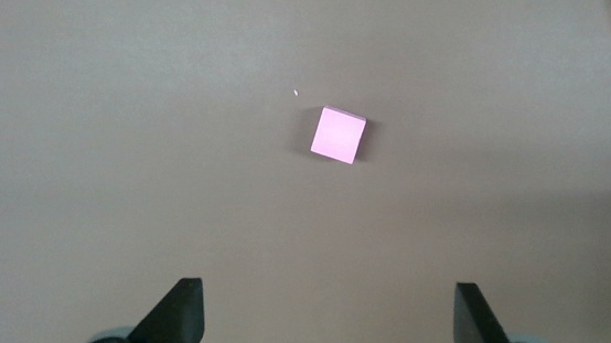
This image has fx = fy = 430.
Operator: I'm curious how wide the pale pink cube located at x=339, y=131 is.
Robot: 5.8 centimeters
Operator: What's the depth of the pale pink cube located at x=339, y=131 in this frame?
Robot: 58.2 centimeters
